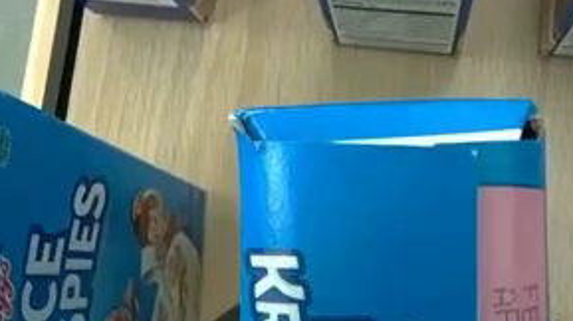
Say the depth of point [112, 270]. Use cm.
Point [112, 270] sits about 14.5 cm away.
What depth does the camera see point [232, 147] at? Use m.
Maybe 0.217 m.
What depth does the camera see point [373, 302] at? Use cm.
Estimated at 7.1 cm.
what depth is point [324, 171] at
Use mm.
Somewhere near 74 mm.
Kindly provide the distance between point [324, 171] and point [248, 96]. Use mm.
Roughly 147 mm.
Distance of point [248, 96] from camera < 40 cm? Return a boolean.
true
